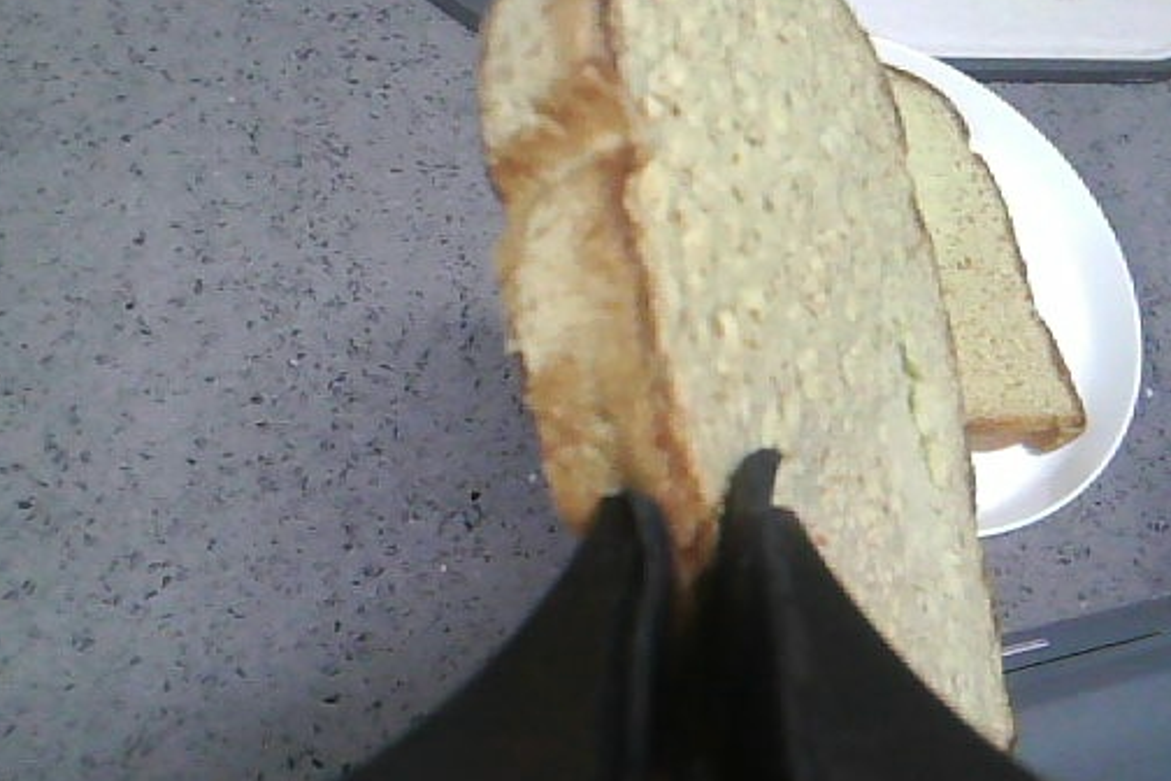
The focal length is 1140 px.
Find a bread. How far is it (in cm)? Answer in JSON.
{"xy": [1023, 400], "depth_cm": 34.7}
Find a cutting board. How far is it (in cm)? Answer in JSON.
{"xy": [1060, 22], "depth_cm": 46.6}
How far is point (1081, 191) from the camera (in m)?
0.402
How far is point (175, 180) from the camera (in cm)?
31.6
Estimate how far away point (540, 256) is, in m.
0.122
